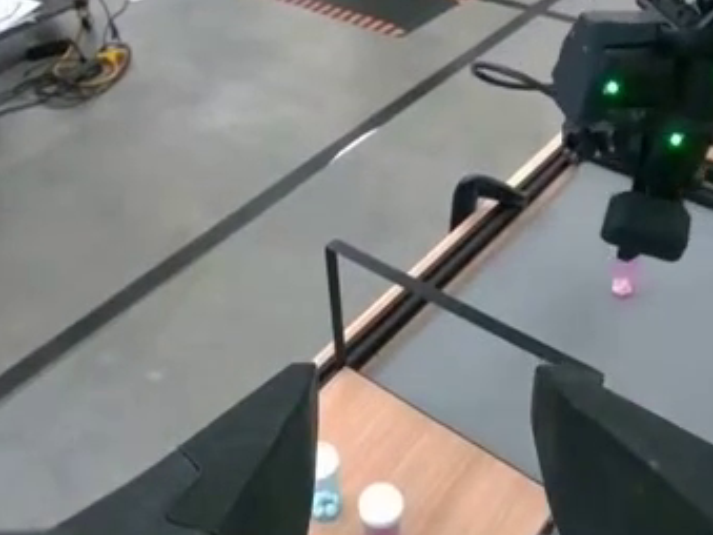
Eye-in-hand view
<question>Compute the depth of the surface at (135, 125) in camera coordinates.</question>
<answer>2.54 m</answer>
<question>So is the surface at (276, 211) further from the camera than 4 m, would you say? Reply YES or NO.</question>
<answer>NO</answer>
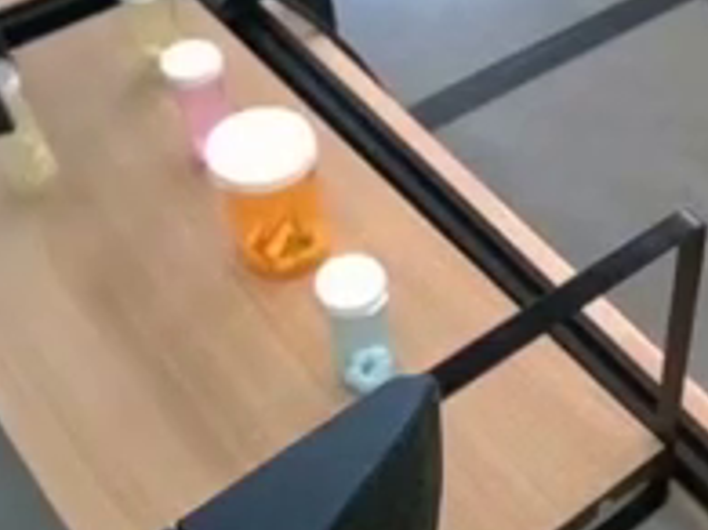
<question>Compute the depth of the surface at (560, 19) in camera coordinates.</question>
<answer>2.04 m</answer>
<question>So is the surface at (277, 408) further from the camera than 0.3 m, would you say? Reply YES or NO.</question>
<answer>YES</answer>
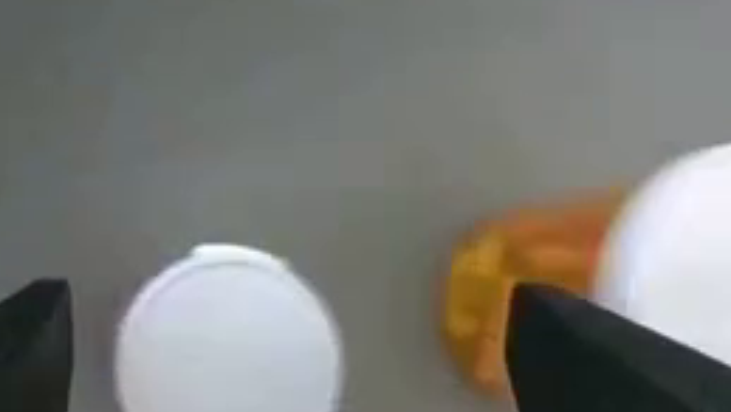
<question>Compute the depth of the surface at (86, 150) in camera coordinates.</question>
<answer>0.17 m</answer>
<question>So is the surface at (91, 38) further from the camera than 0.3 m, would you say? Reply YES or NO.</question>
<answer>NO</answer>
